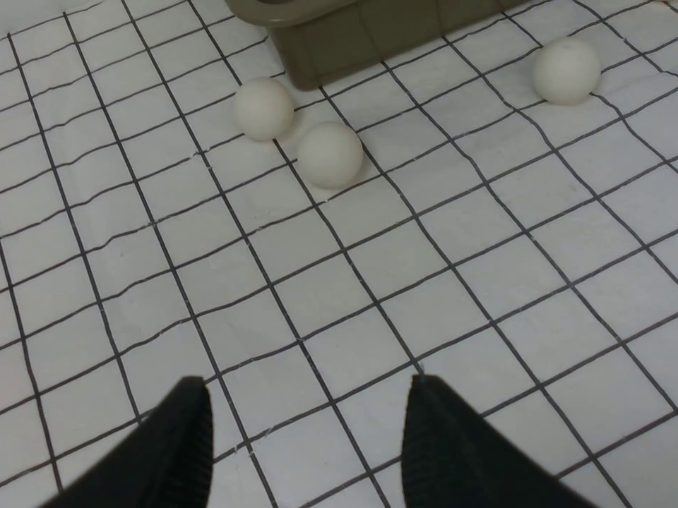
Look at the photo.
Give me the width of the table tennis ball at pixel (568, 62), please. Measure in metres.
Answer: 0.040 metres
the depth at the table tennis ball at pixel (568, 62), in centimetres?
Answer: 39.7 centimetres
